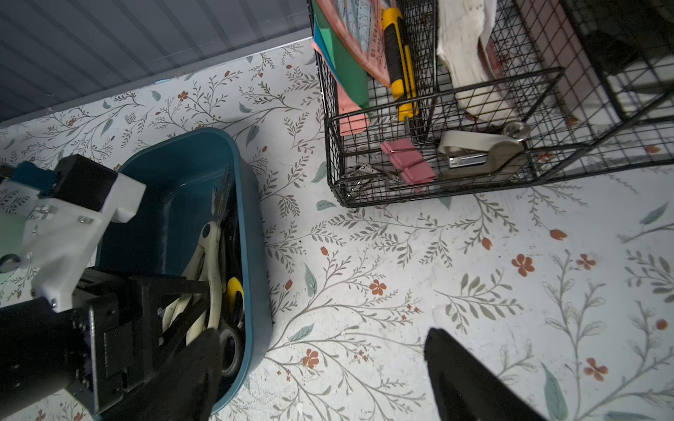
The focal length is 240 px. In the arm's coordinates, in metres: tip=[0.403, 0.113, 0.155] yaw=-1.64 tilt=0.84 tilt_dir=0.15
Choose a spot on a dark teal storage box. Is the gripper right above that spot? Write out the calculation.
Dark teal storage box: pixel (146, 246)
Going straight down, the gripper lands at: (364, 318)
Error right in the picture ≈ -0.254 m
Error up in the picture ≈ 0.070 m
Picture right, in the arm's axes = (cos(yaw), sin(yaw)) = (cos(-1.64), sin(-1.64)) = (-0.069, -0.998)
Picture up, in the arm's axes = (-sin(yaw), cos(yaw)) = (0.998, -0.069)
Move = error right × picture right + error up × picture up = -0.254 × (-0.069, -0.998) + 0.070 × (0.998, -0.069) = (0.087, 0.249) m
New position = tip + move = (0.403, 0.113) + (0.087, 0.249) = (0.490, 0.362) m
Length of the move = √(0.087² + 0.249²) = 0.264 m
Lined up (within 0.02 m)? 0.264 ≥ 0.02, so no
